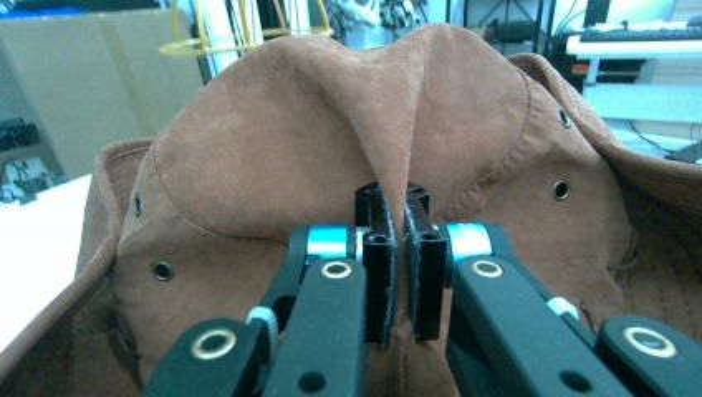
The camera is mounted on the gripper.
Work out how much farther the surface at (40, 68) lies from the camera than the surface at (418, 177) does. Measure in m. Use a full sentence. The difference in camera distance, the surface at (40, 68) minus the surface at (418, 177), is 1.37 m.
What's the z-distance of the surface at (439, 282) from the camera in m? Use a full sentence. The distance from the camera to the surface at (439, 282) is 0.09 m.
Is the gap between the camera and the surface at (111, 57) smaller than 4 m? yes
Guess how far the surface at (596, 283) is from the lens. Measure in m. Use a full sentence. Along the camera's viewing axis, the surface at (596, 283) is 0.17 m out.
